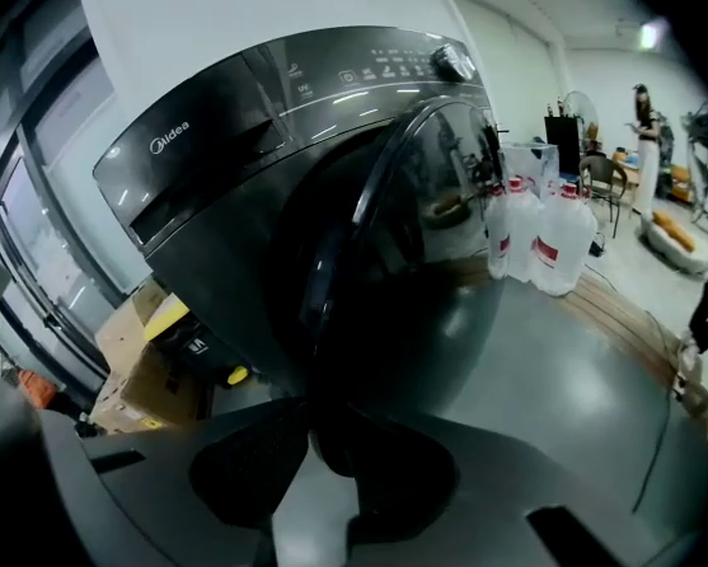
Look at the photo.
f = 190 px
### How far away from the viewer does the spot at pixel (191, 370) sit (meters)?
0.688 m or so.

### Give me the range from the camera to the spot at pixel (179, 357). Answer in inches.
I'd estimate 24.6 in.

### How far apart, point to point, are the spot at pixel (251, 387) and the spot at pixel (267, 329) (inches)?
About 32.3 in apart.

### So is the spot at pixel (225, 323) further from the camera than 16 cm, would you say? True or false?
true

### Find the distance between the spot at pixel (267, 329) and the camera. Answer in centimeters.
The depth is 24.9 cm.

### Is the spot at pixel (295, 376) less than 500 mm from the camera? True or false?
true

